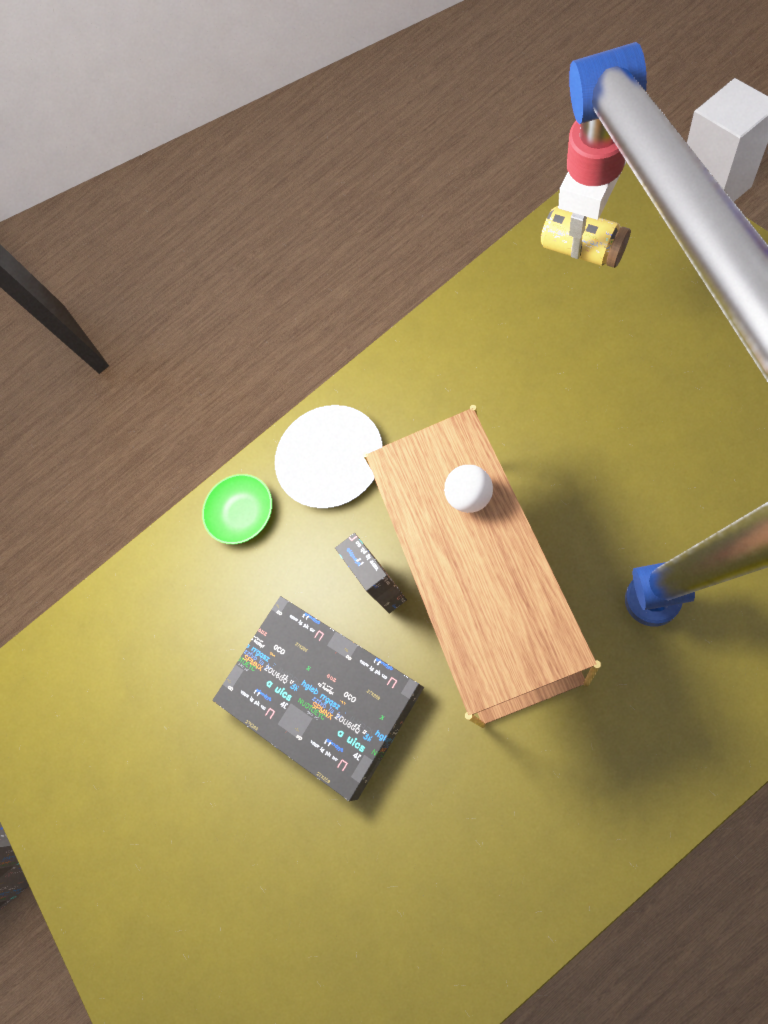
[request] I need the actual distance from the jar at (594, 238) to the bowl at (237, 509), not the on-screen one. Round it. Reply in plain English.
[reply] The distance from the jar at (594, 238) to the bowl at (237, 509) is 0.8 m.
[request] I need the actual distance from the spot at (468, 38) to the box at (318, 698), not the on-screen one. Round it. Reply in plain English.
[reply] The distance from the spot at (468, 38) to the box at (318, 698) is 2.9 m.
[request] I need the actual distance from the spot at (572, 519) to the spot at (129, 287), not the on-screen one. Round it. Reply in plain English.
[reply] The distance from the spot at (572, 519) to the spot at (129, 287) is 2.3 m.
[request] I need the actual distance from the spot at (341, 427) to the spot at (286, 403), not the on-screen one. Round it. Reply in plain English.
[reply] The distance from the spot at (341, 427) to the spot at (286, 403) is 1.1 m.
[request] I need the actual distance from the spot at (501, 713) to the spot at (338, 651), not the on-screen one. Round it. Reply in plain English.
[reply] The distance from the spot at (501, 713) to the spot at (338, 651) is 0.3 m.
